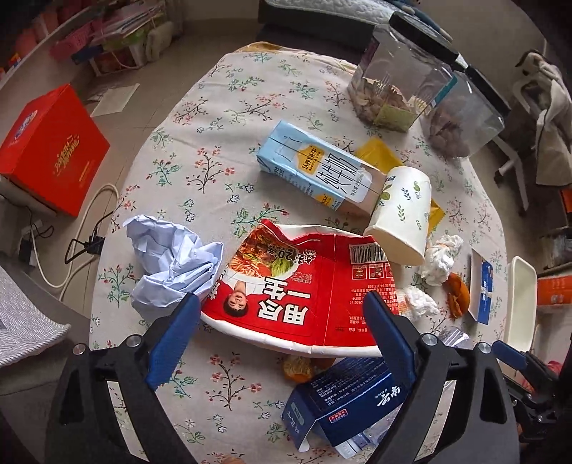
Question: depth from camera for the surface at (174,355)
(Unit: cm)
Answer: About 7.4 cm

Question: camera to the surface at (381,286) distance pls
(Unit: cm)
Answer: About 13.5 cm

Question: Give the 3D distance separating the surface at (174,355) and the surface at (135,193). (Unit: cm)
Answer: About 19.2 cm

